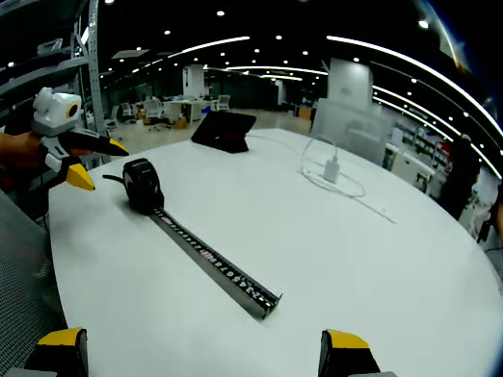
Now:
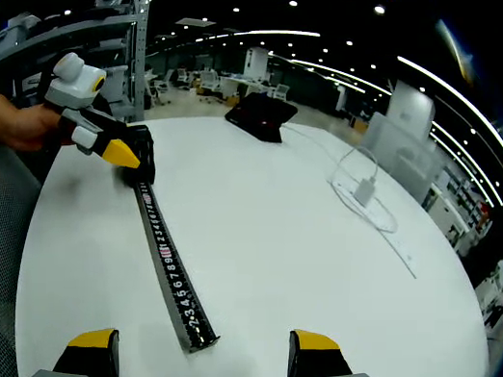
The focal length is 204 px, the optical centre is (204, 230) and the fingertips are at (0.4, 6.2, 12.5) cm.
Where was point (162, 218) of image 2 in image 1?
[189, 232]
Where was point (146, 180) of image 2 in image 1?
[158, 205]
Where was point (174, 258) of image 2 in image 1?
[217, 257]
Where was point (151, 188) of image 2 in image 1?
[165, 211]
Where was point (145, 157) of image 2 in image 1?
[154, 186]
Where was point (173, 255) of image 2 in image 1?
[215, 255]
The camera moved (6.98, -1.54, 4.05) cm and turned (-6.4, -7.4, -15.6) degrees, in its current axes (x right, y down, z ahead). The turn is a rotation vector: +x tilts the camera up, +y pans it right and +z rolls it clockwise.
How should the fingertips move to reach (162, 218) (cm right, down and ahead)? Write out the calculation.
Match in image 1: (189, 232)
Lens distortion: small
With the camera's turn undone = (189, 232) rotated by (6.4, 7.4, 15.6) degrees = (218, 209)
Disparity in x = 218 - 162 = 56 px
Pixels from centre = 218 - 204 = 14 px
Depth = (focal length · move right - pixels from centre · move ahead) / disparity = (204 · 6.98 - 14 · 4.05) / 56 = (1423.92 - 56.7) / 56 = 1367.22 / 56 = 24.4 cm
Right of the camera = (x - centre x) · depth / focal length = (162 - 204) · 24.4 / 204 = -5.0 cm
Down from the camera = (y - centre y) · depth / focal length = (218 - 230) · 24.4 / 204 = -1.4 cm
Offset = (right, down, depth) - fingertips = (-5.0, -1.4, 24.4) - (0.4, 6.2, 12.5) = (-5.4, -7.6, 11.9) cm
Is that point where the fingertips would close? no
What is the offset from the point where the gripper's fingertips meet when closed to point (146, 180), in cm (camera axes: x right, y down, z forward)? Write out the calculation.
Match in image 1: (158, 205)
Lens distortion: small
With the camera's turn undone = (158, 205) rotated by (6.4, 7.4, 15.6) degrees = (196, 174)
Disparity in x = 196 - 146 = 50 px
Pixels from centre = 196 - 204 = -8 px
Depth = (focal length · move right - pixels from centre · move ahead) / disparity = (204 · 6.98 - (-8) · 4.05) / 50 = (1423.92 - (-32.4)) / 50 = 1456.32 / 50 = 29.1 cm
Right of the camera ≈ -8.6 cm
Down from the camera ≈ -7.6 cm
Offset = (right, down, depth) - fingertips = (-8.6, -7.6, 29.1) - (0.4, 6.2, 12.5) = (-9.0, -13.8, 16.6) cm
Is that point where the fingertips would close? no
